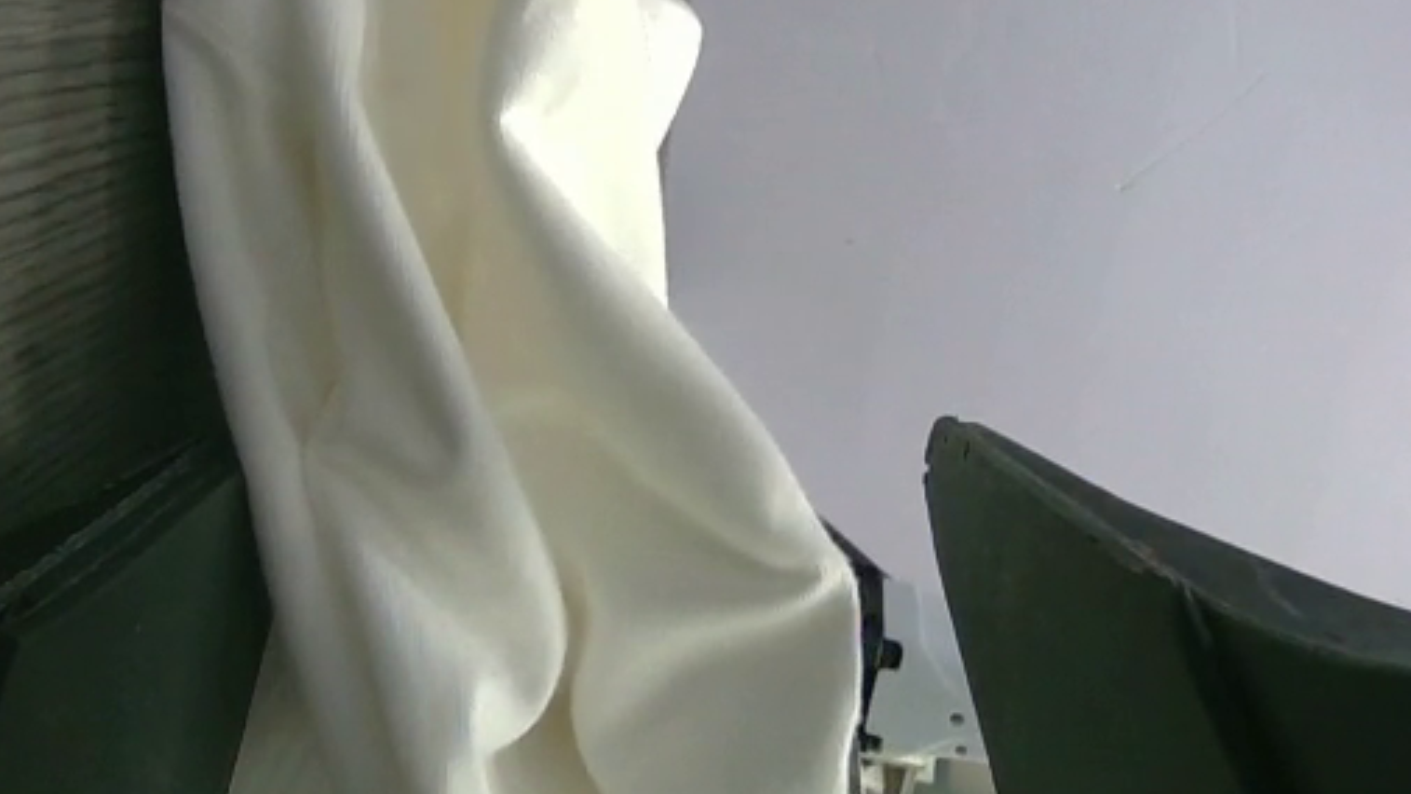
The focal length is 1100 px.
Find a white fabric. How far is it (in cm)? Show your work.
Pixel: (484, 490)
Edge pixels: (238, 444), (675, 323)
Size in the image = sqrt((675 - 238)^2 + (444 - 323)^2) = 453 px
Physical size ≈ 5.2 cm
Distance from the camera = focal length * physical size / size in the image = 1100 * 5.2 / 453 = 12.6 cm
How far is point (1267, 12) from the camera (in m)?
0.676
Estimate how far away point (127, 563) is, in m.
0.097
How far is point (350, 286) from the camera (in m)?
0.119
